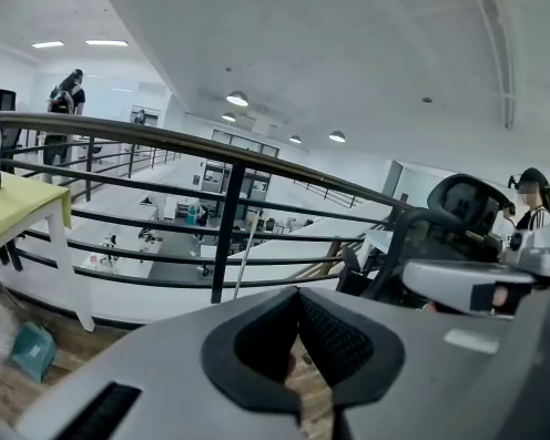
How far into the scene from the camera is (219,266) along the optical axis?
2.948 ft

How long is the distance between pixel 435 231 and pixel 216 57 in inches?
186.27

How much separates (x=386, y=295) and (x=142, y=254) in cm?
116.0

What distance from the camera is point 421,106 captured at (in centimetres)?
212.8

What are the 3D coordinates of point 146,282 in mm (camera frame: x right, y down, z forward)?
(-709, 351, 807)

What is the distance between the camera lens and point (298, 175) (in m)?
0.837

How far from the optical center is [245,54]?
272.8 cm

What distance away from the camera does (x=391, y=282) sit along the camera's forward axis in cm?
58.9

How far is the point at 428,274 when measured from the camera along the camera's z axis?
10.0cm

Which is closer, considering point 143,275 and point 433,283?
point 433,283

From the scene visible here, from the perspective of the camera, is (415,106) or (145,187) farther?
(415,106)

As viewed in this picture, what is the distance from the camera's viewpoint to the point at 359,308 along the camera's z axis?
73 millimetres

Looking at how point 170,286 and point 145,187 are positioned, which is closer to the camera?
point 145,187

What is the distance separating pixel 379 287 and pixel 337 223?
9.633ft

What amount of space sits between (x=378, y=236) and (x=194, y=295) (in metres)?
1.291

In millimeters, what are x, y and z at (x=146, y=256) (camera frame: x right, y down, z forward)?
(-639, 190, 743)

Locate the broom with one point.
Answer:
[241,275]

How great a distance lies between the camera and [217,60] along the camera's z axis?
285.0cm
